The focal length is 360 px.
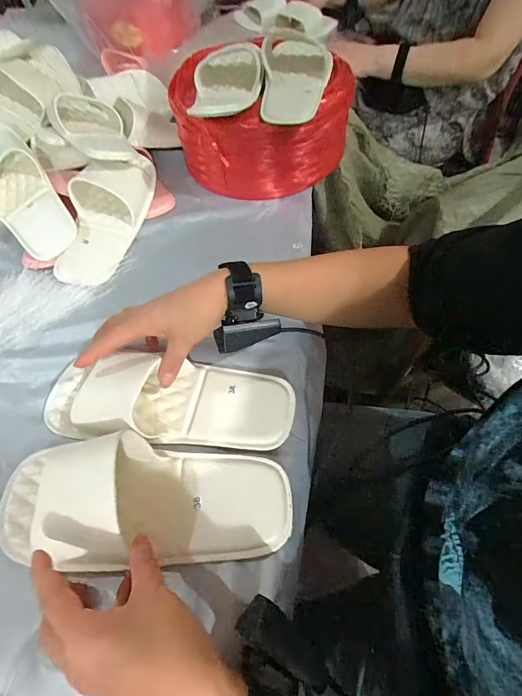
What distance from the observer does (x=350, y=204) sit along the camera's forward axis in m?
0.707

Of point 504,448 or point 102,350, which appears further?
point 102,350

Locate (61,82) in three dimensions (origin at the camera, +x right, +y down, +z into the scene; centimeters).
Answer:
(-38.0, -50.6, 68.8)

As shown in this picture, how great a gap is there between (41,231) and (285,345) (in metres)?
0.412

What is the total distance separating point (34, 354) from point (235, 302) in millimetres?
277

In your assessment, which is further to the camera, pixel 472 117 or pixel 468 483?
pixel 472 117

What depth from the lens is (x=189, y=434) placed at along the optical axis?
37.7 centimetres

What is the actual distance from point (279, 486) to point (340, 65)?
0.616m

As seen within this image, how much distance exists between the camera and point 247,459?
35.4cm

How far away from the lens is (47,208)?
1.808ft

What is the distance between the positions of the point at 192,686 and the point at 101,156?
25.36 inches

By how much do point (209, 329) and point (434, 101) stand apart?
0.818 m

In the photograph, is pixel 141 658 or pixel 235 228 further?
pixel 235 228

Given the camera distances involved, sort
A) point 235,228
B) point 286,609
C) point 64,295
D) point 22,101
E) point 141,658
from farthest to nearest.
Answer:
1. point 22,101
2. point 235,228
3. point 64,295
4. point 286,609
5. point 141,658

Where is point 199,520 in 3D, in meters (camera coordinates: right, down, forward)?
(-0.056, 0.159, 0.332)

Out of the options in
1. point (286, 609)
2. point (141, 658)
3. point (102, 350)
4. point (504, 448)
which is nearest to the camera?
point (141, 658)

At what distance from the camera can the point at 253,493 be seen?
0.339 m

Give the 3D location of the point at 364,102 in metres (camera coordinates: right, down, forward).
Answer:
(0.227, -0.540, 0.795)

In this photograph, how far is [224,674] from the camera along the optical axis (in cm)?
23.2

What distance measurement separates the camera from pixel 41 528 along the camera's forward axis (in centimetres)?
30.7

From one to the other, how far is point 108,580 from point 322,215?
634mm

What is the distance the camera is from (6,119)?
2.006 feet

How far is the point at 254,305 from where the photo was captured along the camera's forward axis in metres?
0.372
